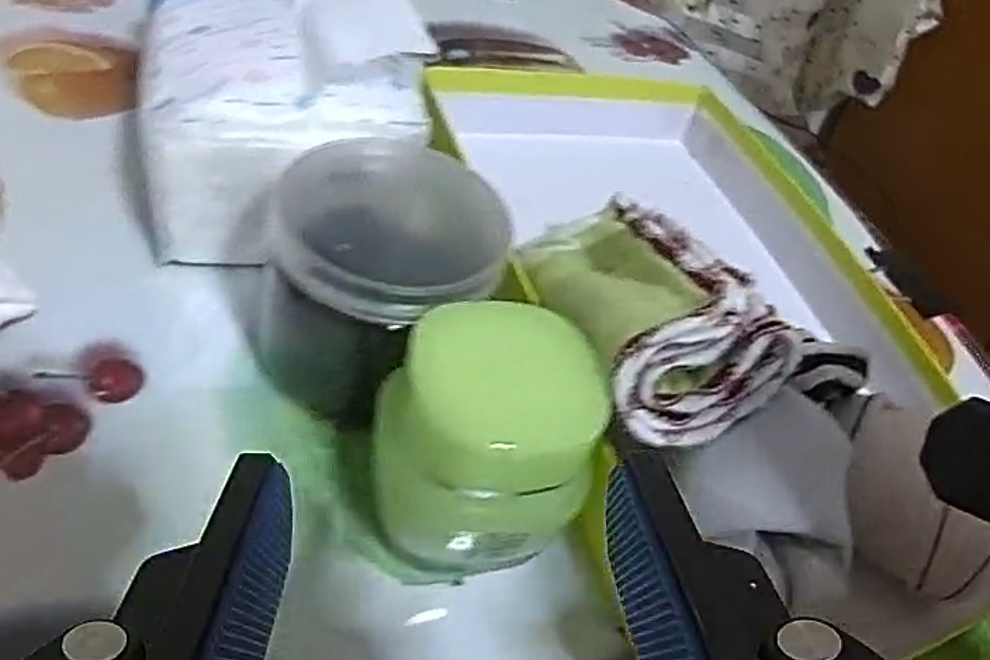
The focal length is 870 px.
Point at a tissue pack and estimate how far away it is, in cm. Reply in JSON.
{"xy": [231, 92], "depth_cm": 25.5}
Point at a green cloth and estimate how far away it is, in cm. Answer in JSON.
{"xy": [598, 276], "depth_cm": 24.9}
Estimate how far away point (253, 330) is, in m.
0.274
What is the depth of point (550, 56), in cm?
46.5
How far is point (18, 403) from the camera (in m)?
0.230
